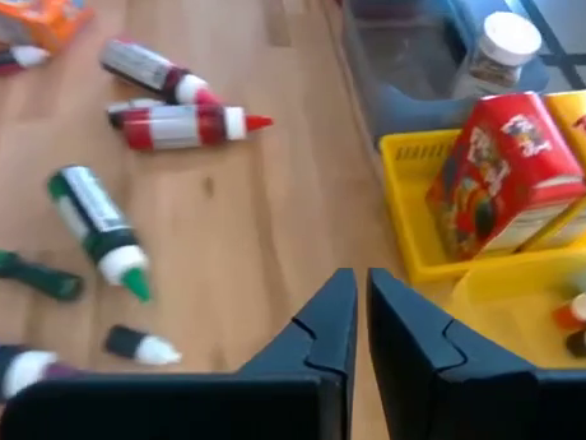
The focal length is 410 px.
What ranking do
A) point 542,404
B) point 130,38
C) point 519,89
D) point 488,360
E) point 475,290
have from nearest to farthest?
point 542,404 → point 488,360 → point 475,290 → point 519,89 → point 130,38

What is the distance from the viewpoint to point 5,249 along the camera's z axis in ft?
1.059

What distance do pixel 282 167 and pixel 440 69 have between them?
212mm

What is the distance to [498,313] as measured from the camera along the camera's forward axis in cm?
30.3

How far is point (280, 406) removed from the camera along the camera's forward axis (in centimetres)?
3.5

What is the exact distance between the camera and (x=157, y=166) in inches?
14.20

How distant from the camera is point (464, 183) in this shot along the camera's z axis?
0.280 metres

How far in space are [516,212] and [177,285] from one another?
0.235m

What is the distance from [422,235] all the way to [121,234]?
0.228 m

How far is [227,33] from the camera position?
44.1 cm

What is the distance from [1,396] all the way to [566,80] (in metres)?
2.038

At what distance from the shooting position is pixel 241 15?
45.6 cm

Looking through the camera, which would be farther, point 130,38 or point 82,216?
point 130,38

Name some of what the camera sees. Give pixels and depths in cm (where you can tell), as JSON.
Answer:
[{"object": "white-capped jar", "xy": [505, 44], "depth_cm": 28.7}, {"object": "yellow tray", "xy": [414, 241]}, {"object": "pale green tray", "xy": [522, 292], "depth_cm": 30.5}]

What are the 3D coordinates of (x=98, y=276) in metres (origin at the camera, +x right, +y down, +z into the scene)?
(-0.141, 0.041, 0.315)

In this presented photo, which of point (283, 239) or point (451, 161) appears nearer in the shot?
point (451, 161)

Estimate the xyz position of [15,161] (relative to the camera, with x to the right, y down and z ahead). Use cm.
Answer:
(-22.7, -4.8, 35.9)

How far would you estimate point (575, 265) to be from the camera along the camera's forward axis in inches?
10.89
